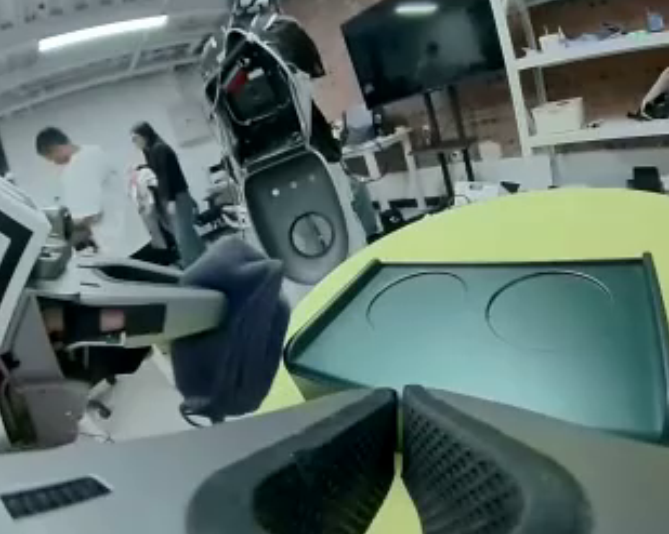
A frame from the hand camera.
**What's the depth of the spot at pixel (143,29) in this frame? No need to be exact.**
3184 millimeters

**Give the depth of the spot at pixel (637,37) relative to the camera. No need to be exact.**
871 millimeters

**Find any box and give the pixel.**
(514,331)

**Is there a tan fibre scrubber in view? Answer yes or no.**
no

